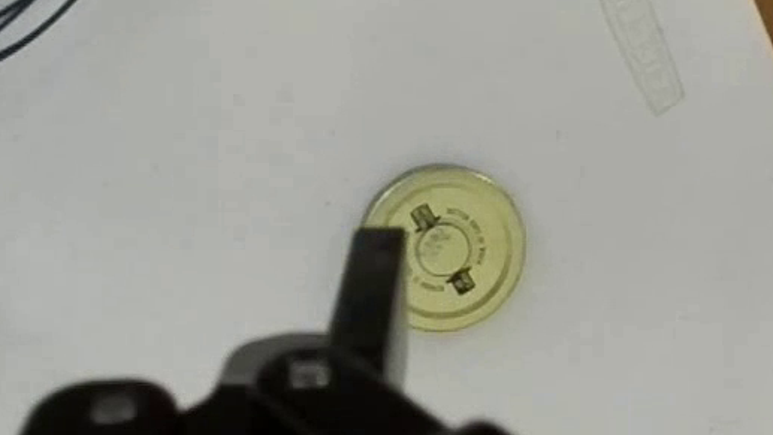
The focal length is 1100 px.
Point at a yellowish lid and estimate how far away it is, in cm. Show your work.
Location: (444, 204)
Opposite edges: (419, 169), (486, 316)
Apparent size = sqrt((486 - 419)^2 + (316 - 169)^2) = 162 px
True size ≈ 6.5 cm
Depth = focal length * true size / apparent size = 1100 * 6.5 / 162 = 44.1 cm
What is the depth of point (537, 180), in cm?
44.4
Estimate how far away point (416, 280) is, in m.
0.431
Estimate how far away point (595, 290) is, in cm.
45.7
